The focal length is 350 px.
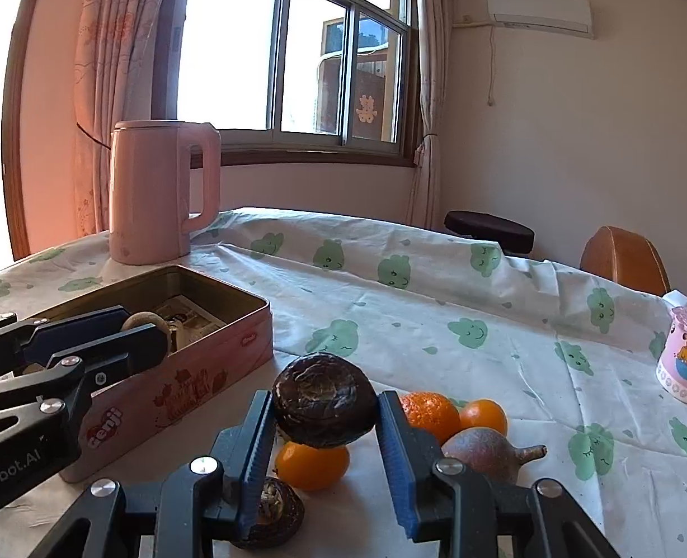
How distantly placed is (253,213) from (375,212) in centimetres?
169.3

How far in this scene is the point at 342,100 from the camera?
70.44 inches

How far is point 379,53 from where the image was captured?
195.2cm

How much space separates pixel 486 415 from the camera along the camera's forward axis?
0.606 feet

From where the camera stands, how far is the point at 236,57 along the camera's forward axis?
4.050 feet

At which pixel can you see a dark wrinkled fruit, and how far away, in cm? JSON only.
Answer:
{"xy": [325, 400], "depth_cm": 10.6}

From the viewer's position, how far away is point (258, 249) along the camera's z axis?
489mm

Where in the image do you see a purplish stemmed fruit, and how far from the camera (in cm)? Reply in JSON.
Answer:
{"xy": [484, 456], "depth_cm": 13.9}

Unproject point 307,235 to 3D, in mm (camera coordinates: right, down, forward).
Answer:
(-51, -63, 489)

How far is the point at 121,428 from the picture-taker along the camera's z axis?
155mm

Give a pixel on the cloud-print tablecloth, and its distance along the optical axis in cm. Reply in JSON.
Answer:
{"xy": [431, 318], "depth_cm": 36.6}

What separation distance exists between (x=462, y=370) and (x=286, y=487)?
186 millimetres

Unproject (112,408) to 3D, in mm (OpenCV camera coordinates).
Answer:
(-128, 70, 149)

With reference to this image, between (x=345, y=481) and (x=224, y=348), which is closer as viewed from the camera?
(x=345, y=481)

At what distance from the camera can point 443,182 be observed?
8.217 ft

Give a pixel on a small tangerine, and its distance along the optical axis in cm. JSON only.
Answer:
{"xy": [484, 416], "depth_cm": 18.4}

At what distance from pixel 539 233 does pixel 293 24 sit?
2.04m

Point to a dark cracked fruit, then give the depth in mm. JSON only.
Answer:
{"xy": [272, 514], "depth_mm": 124}

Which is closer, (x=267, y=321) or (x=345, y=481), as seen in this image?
(x=345, y=481)

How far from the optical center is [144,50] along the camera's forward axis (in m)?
0.78

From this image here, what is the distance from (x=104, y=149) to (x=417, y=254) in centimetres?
96.4

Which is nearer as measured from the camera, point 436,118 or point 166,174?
point 166,174
